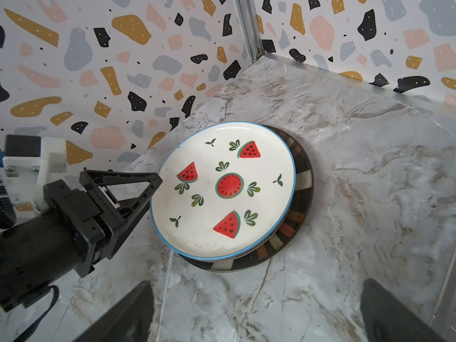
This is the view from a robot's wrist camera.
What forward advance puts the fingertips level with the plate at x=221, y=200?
17.9 centimeters

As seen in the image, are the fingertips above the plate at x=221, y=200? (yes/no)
no

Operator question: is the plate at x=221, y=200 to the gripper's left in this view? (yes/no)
yes

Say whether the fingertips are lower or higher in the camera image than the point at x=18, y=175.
lower

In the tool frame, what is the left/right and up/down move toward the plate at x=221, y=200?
5.2 centimeters to the left, 7.4 centimeters down

